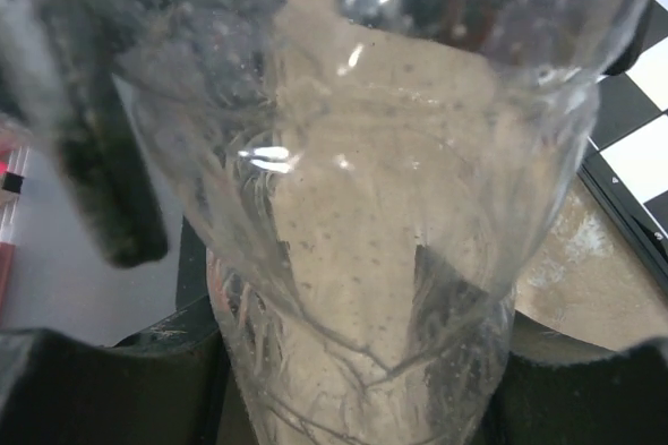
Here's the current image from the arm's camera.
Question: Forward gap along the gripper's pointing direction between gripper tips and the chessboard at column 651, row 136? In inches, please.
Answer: 3.6 in

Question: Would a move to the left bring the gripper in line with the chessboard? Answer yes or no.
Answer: no

